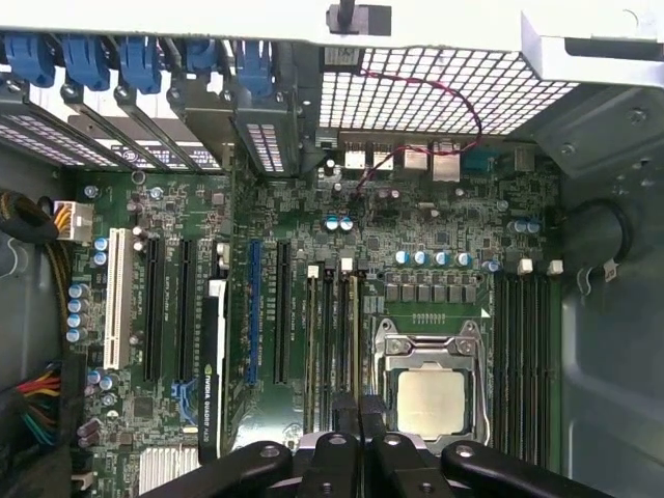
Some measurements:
depth reading for the white latch at [347, 266] (cm): 25.0
estimated depth of the spot at pixel [49, 269] (cm): 24.9
est. distance the spot at pixel [55, 316] to the white latch at [347, 266] (cm): 18.4
dist the spot at pixel [156, 363] to the spot at pixel [560, 452] (cm): 26.9
